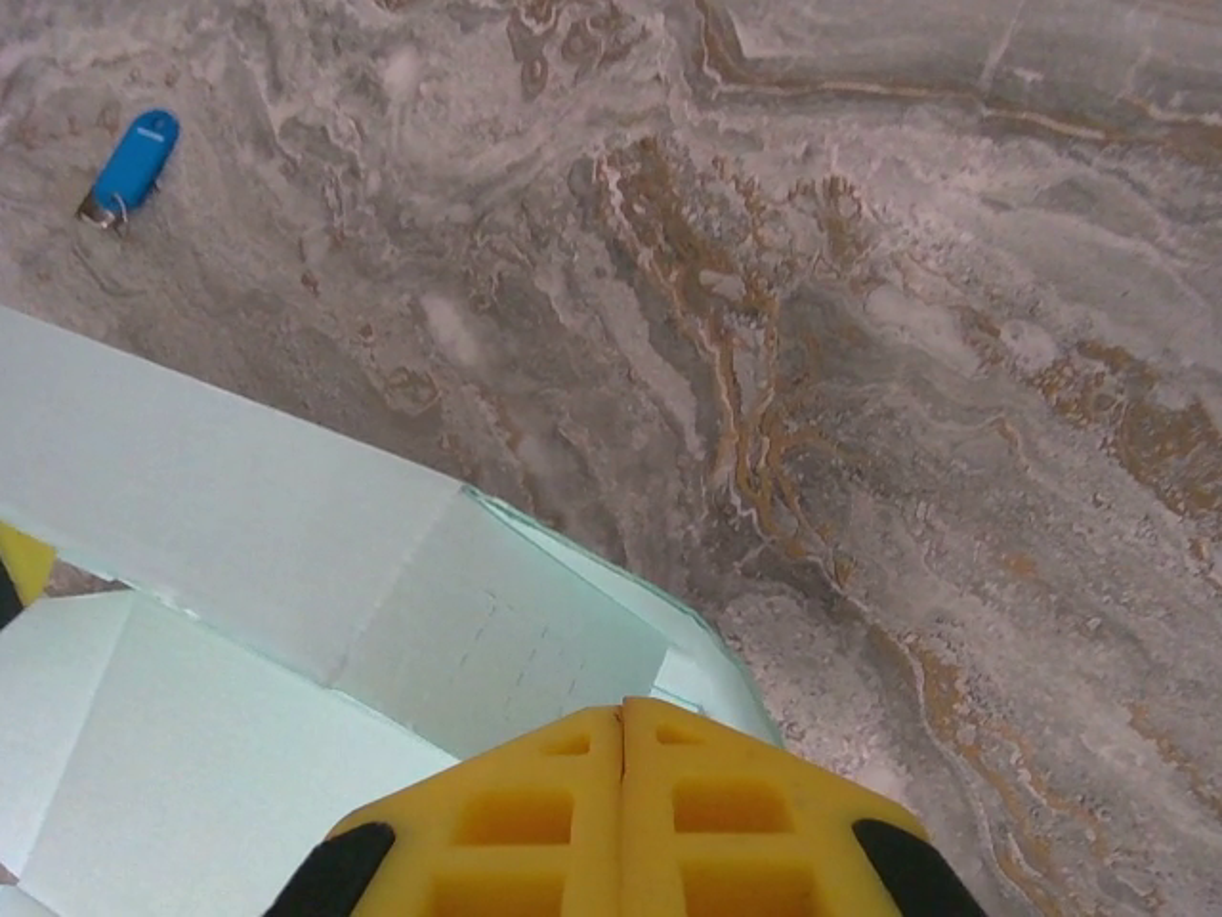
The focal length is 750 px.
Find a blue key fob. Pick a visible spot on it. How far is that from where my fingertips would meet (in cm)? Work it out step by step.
Where the fingertips would meet: pixel (622, 741), depth ≈ 9.3 cm
Blue key fob: pixel (125, 182), depth ≈ 30.7 cm
Ahead = object depth - fingertip depth = 30.7 - 9.3 = 21.4 cm
Right of the fingertips ≈ -20.4 cm
Down from the fingertips ≈ -15.1 cm
Distance = √(ahead² + right² + down²) = √(21.4² + (-20.4)² + (-15.1)²) = 33.2 cm
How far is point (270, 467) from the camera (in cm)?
12.6
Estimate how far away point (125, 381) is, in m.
0.139
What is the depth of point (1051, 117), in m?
0.229
